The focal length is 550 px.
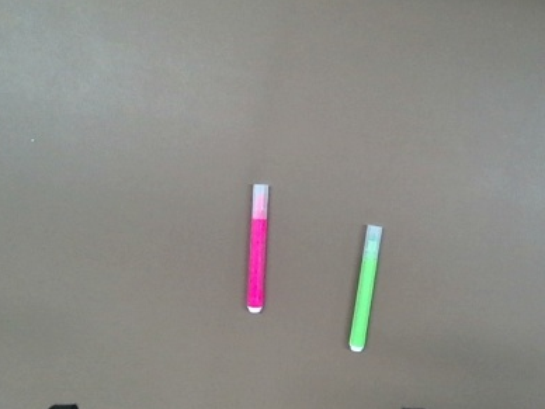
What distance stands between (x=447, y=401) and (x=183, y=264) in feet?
1.03

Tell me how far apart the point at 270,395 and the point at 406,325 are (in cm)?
16.2

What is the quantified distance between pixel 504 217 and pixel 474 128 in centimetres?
9.7

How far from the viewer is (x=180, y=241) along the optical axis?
22.29 inches

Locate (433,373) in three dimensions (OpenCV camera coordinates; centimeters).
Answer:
(17.0, 17.8, 56.4)

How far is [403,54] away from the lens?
1.816ft

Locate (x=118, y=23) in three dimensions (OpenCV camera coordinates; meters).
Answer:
(-0.156, -0.184, 0.560)

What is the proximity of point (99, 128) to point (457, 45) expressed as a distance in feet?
1.23

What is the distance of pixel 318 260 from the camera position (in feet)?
1.85

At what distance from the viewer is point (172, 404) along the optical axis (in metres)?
0.57

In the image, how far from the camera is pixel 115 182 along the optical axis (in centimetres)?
56.6

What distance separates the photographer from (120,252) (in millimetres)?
568

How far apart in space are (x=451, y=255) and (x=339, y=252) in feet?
0.38

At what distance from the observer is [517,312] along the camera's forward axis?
56.0 centimetres

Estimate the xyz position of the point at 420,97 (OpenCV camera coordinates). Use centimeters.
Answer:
(15.1, -10.8, 55.5)

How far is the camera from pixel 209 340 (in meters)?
0.57

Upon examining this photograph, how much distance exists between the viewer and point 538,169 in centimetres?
55.4

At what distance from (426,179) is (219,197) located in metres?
0.21
